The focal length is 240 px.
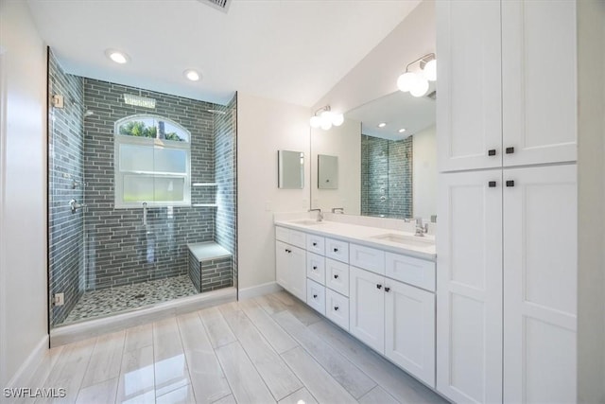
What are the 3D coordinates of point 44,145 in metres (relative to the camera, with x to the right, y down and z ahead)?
(-2.07, -0.46, 1.90)

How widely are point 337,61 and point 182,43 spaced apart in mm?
1519

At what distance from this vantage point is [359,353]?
6.08ft

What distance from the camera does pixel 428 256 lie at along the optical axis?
54.4 inches

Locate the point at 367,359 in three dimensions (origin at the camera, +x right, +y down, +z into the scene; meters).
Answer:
(0.49, 1.19, 1.79)

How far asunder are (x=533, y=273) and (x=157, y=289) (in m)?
3.59

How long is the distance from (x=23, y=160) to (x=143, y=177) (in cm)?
172

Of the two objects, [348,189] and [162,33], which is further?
[348,189]

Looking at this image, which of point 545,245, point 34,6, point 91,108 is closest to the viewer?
point 545,245

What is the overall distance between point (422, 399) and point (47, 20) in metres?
3.65

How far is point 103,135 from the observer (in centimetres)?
297

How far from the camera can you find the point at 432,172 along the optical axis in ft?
6.28

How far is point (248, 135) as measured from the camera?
2.81 metres

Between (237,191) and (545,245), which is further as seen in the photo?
(237,191)

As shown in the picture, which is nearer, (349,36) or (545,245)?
(545,245)

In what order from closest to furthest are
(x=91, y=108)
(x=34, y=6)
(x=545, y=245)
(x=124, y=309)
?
(x=545, y=245)
(x=34, y=6)
(x=124, y=309)
(x=91, y=108)

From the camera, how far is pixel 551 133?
39.1 inches

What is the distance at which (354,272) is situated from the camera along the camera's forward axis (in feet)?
6.24

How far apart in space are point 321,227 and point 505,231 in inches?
64.1

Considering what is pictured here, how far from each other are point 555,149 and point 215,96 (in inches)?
121

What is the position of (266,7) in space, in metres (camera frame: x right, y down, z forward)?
(-0.30, -1.58, 1.92)

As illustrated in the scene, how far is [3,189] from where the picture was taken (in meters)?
1.35

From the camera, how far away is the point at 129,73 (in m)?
2.34
